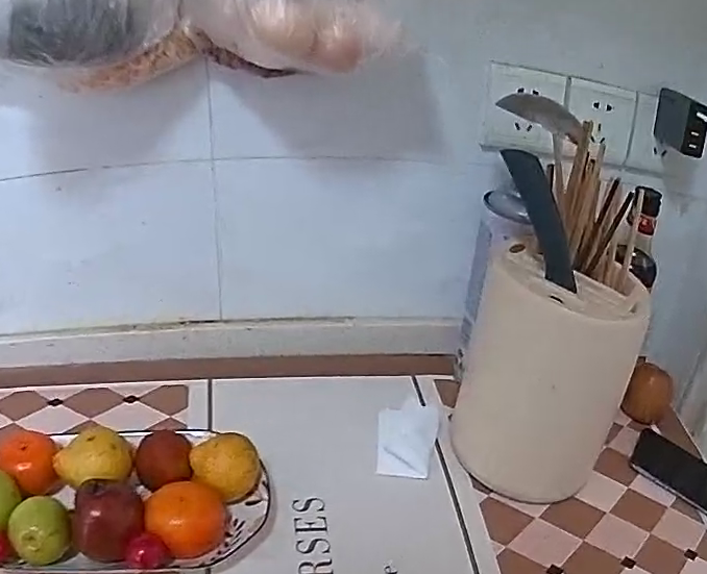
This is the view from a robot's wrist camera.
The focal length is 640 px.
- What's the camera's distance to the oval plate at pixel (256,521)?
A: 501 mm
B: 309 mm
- A: 501 mm
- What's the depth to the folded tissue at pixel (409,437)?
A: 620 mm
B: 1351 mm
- A: 620 mm
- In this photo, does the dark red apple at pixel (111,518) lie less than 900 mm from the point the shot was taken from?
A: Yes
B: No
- A: Yes
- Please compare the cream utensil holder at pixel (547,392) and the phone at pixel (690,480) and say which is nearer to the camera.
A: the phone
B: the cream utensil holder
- B: the cream utensil holder
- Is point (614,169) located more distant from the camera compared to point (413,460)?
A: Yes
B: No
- A: Yes
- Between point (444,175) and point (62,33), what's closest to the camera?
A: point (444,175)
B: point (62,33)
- B: point (62,33)
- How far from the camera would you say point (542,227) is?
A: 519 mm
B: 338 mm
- A: 519 mm
